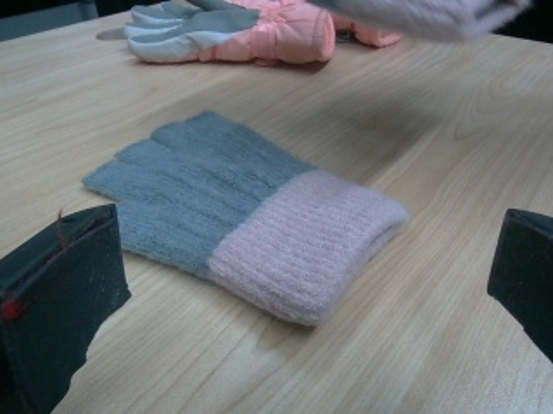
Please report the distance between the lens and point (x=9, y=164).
Approximately 22.8cm.
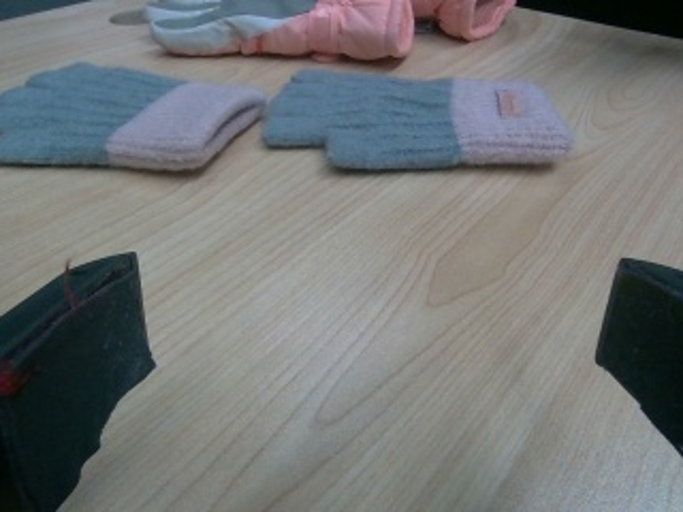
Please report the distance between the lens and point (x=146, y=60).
Approximately 33.7cm.
